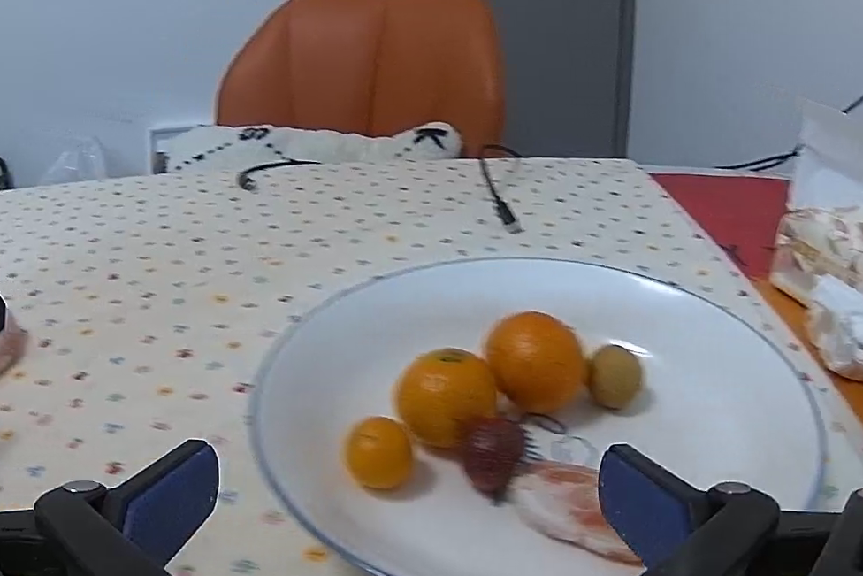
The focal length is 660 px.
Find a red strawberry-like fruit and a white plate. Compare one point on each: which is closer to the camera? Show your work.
Red strawberry-like fruit: pixel (492, 449), depth ≈ 22.1 cm
White plate: pixel (722, 409), depth ≈ 24.5 cm
Comparison: 22.1 < 24.5
Closer: red strawberry-like fruit
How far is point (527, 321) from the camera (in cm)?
26.0
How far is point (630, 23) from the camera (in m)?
1.700
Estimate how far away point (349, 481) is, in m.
0.229
